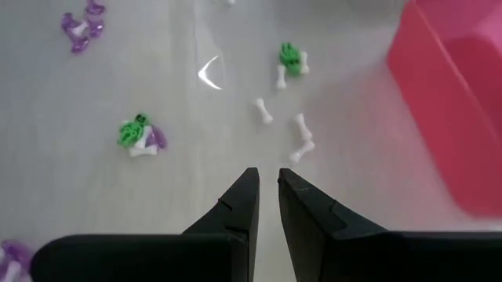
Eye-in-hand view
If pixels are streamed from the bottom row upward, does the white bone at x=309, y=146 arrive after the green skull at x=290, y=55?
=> No
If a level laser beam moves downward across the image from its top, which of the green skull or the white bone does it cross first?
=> The green skull
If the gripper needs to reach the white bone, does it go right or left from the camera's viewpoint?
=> Right
